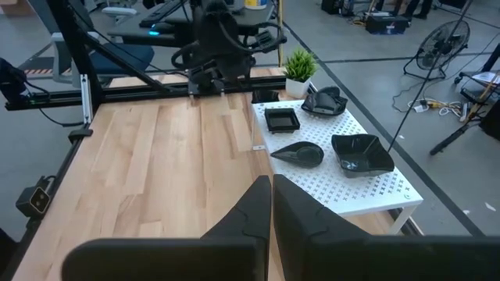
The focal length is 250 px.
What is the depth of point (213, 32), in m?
0.368
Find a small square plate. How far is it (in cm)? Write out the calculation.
Position in the image: (282, 119)
Endpoints: (267, 121), (298, 119)
Size in the image = sqrt((298 - 267)^2 + (121 - 119)^2) = 31 px
Actual size: about 6.5 cm
Depth = focal length * actual size / size in the image = 250 * 6.5 / 31 = 52.4 cm
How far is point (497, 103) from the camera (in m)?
2.038
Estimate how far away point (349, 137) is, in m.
0.451
